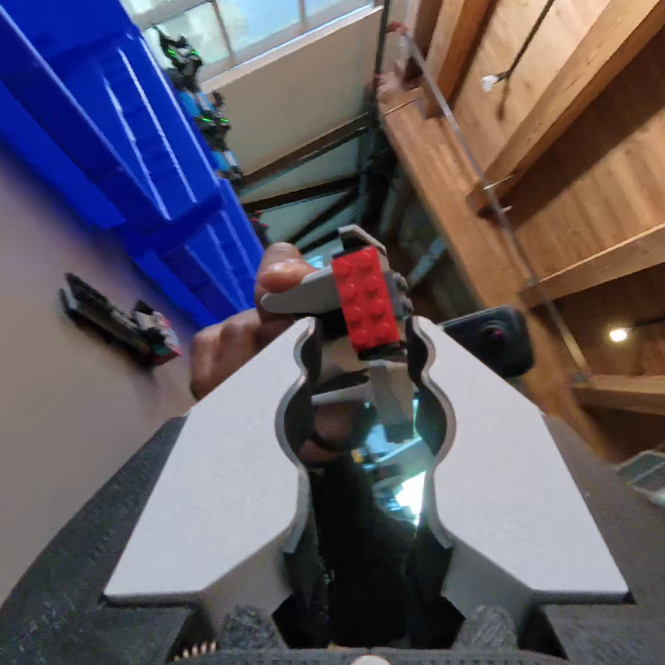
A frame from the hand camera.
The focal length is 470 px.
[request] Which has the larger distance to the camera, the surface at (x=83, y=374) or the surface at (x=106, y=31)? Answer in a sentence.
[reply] The surface at (x=106, y=31) lies farther out.
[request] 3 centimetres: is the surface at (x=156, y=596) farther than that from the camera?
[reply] yes
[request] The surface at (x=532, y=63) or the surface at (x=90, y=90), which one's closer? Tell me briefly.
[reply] The surface at (x=90, y=90), it seems.
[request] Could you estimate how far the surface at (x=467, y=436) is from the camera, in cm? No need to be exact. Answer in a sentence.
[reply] That's 9 centimetres.
